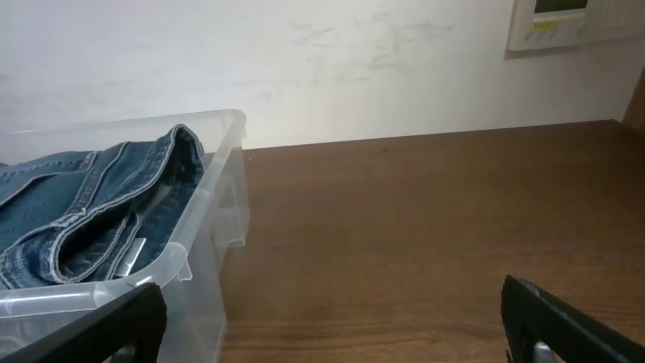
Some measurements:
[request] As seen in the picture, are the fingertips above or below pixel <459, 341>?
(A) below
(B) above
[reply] B
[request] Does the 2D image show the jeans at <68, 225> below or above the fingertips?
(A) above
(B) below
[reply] A
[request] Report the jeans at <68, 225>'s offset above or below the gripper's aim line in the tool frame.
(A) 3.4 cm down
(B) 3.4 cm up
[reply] A
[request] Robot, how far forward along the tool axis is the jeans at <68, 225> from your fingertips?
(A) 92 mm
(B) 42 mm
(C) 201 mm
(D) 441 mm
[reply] A
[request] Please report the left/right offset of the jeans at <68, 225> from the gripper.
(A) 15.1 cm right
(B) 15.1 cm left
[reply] B
